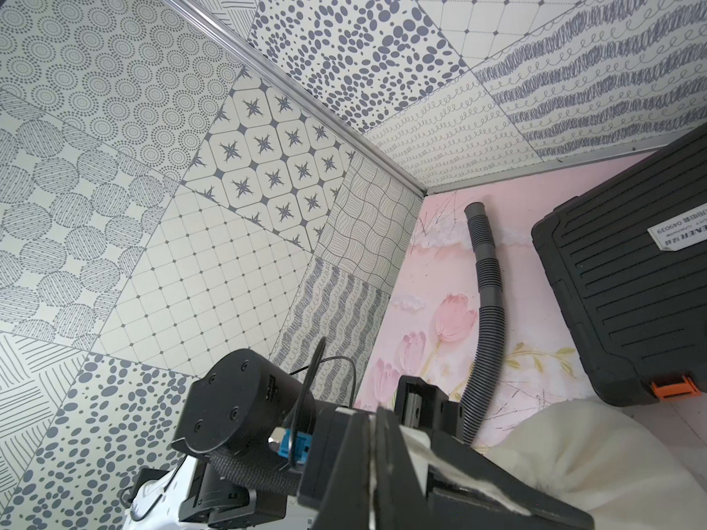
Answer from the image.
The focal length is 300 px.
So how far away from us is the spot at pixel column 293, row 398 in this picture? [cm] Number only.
19.6

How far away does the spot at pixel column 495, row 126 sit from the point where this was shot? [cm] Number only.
60.3

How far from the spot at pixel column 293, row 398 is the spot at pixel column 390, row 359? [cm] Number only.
62.5

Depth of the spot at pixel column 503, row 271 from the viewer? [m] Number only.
0.604

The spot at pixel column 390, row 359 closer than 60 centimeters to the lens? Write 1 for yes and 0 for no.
0

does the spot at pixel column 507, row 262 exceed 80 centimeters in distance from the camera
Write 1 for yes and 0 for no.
0

